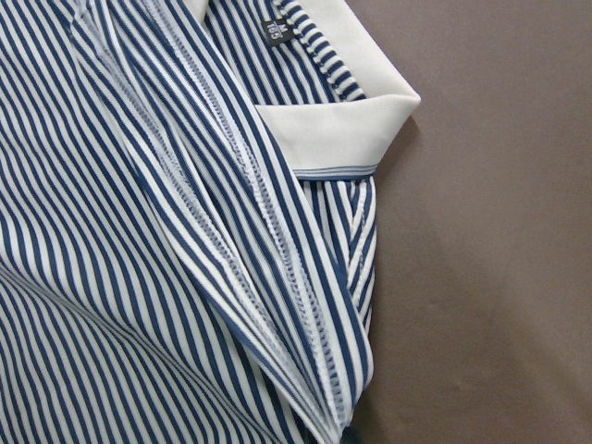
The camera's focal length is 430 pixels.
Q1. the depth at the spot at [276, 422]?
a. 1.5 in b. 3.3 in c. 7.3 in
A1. c

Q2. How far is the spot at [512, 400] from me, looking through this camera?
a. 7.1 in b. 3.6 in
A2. a

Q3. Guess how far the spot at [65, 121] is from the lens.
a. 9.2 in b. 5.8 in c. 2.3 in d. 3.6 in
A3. a

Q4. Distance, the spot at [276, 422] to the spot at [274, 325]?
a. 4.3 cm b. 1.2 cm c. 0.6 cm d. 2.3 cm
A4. a

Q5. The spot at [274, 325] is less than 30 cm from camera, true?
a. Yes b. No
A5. a

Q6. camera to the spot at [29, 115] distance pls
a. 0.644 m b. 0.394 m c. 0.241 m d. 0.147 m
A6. c

